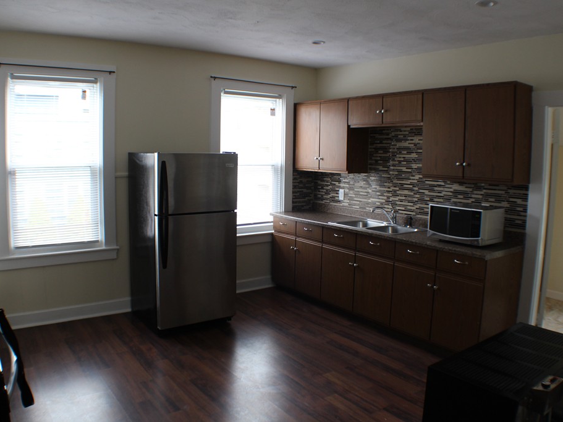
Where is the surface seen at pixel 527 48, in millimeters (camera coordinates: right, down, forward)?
(1853, -1224, 3546)

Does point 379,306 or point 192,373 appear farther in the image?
point 379,306

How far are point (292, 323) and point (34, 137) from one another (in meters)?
2.67

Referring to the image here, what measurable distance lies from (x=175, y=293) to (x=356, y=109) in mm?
2345

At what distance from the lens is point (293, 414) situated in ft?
9.01

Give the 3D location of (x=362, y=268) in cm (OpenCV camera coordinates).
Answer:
(70, 50, 408)

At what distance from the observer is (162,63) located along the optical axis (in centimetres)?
436

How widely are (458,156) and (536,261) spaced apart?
0.96 meters

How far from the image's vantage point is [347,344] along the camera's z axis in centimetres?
376

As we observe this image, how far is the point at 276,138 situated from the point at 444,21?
7.80 ft

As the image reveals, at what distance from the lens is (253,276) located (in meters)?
5.17

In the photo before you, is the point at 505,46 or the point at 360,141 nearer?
the point at 505,46

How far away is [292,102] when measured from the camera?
5.20 meters

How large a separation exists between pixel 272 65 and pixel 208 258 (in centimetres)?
227

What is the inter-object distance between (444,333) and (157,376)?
6.84ft

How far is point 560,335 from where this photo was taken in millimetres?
1218

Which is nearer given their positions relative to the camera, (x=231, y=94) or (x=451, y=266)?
(x=451, y=266)

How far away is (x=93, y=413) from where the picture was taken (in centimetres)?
273

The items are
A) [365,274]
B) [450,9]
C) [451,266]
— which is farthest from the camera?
[365,274]

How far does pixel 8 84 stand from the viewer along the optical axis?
3.74m

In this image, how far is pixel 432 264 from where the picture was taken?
3.55m

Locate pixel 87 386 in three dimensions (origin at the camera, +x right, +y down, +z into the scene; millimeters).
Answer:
(-1244, 1125, 3035)

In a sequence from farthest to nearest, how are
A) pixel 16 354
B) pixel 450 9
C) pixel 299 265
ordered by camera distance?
pixel 299 265 > pixel 450 9 > pixel 16 354
